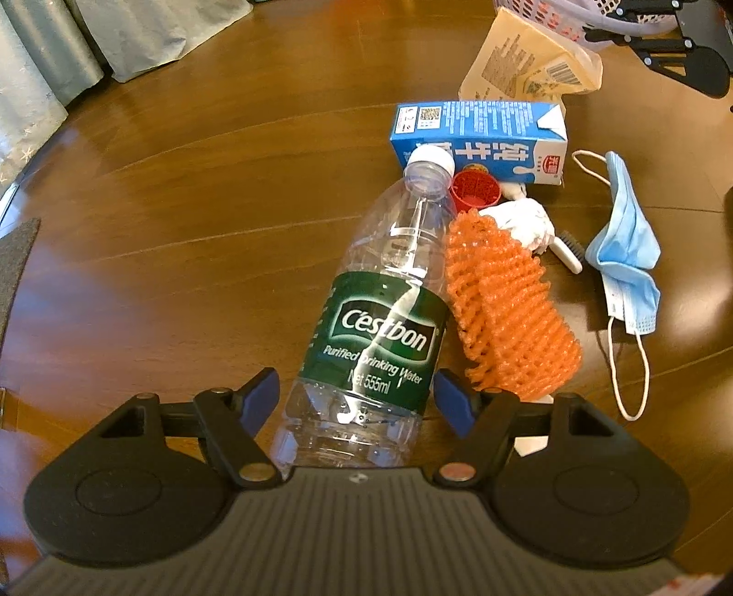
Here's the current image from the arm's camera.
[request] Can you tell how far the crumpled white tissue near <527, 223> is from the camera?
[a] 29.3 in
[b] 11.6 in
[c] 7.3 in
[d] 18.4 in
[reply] c
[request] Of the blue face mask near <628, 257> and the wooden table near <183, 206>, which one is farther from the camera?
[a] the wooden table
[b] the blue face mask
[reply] a
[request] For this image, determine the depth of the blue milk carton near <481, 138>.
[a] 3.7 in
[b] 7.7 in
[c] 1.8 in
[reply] b
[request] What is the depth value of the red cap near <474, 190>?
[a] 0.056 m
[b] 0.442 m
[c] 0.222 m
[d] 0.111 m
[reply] c
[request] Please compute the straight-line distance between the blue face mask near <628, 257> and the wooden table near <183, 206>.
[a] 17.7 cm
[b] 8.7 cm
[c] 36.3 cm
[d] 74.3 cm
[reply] c
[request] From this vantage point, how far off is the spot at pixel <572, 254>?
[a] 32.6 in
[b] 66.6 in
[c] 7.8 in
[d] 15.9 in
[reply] c
